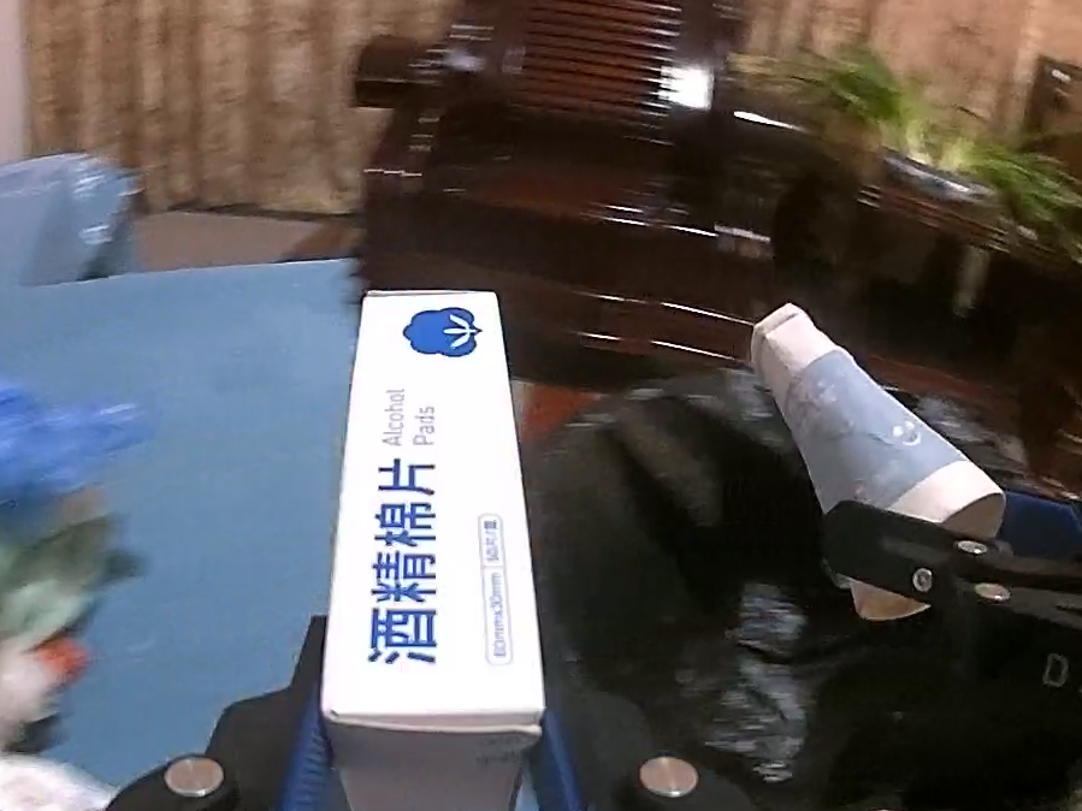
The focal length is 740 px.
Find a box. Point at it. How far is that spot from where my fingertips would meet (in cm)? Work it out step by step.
Where the fingertips would meet: at (431, 655), depth ≈ 13.1 cm
Box: at (436, 684), depth ≈ 9.2 cm
Forward = object depth - fingertip depth = 9.2 - 13.1 = -3.9 cm
Right of the fingertips ≈ 0.1 cm
Down from the fingertips ≈ -0.6 cm
Straight-line distance = √(forward² + right² + down²) = √((-3.9)² + 0.1² + (-0.6)²) = 3.9 cm
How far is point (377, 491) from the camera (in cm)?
11.8
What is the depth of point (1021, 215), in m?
1.213
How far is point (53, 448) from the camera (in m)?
0.249
